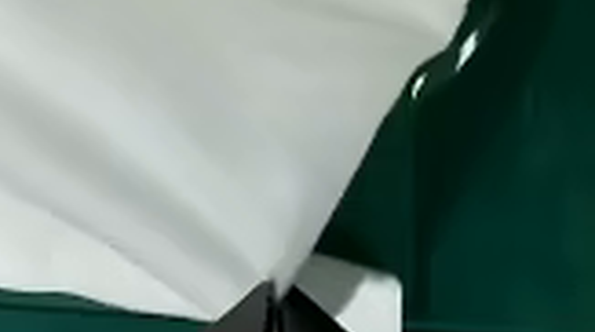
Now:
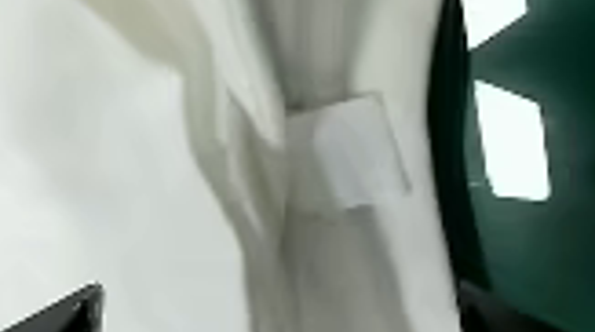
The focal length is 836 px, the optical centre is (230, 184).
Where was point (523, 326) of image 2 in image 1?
on the gripper
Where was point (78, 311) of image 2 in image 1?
on the gripper
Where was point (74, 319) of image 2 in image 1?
on the gripper
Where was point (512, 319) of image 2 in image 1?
on the gripper
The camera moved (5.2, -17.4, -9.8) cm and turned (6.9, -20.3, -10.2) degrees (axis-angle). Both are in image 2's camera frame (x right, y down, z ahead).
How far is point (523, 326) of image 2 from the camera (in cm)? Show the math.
In image 1: it moves with the camera, so can't triangulate
Depth: about 14.4 cm
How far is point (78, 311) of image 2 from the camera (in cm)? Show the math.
In image 1: it moves with the camera, so can't triangulate
Depth: about 14.9 cm
